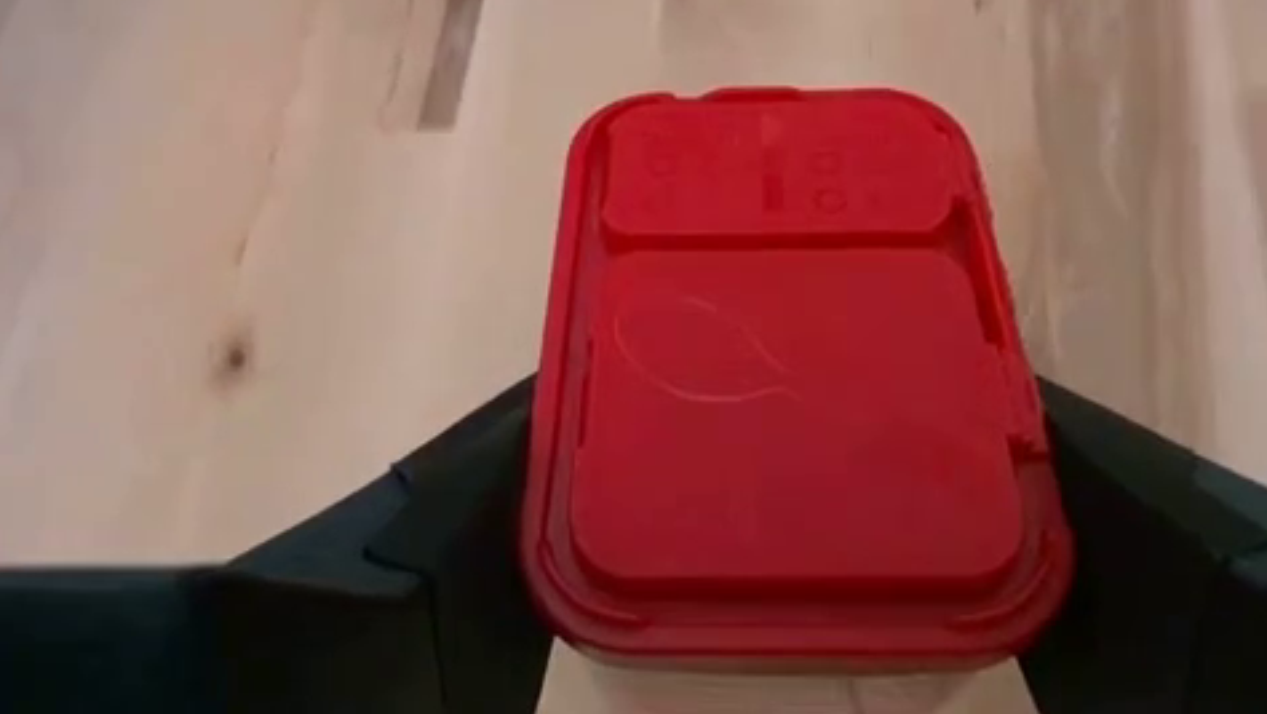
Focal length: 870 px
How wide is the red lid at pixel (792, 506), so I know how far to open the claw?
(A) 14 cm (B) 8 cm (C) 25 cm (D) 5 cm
(D) 5 cm
